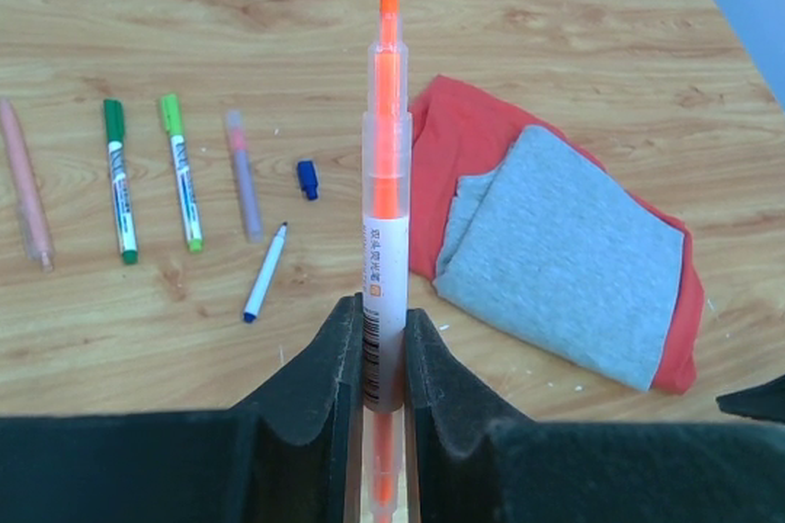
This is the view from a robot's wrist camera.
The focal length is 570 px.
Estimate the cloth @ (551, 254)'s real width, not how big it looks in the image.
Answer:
I'd say 216 mm.
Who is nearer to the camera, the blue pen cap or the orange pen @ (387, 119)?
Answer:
It's the orange pen.
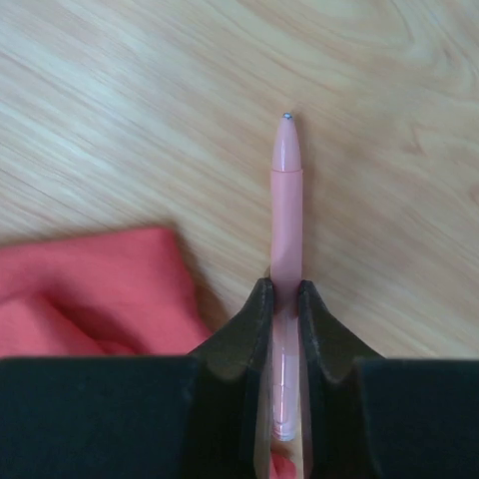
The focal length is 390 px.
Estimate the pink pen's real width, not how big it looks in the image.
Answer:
I'd say 11 mm.
